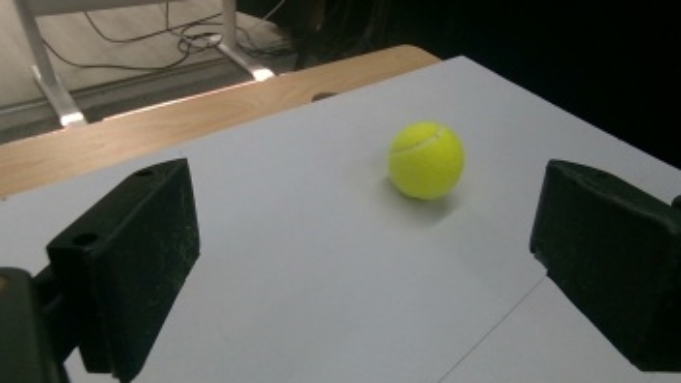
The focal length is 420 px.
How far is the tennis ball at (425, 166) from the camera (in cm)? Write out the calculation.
Physical size ≈ 6.7 cm
Endpoints: (425, 120), (425, 200)
Size in the image = 200 - 120 = 80 px
Depth = focal length × physical size / size in the image = 420 × 6.7 / 80 = 35.2 cm
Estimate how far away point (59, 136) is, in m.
0.404
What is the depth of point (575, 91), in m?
1.042
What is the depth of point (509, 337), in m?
0.287
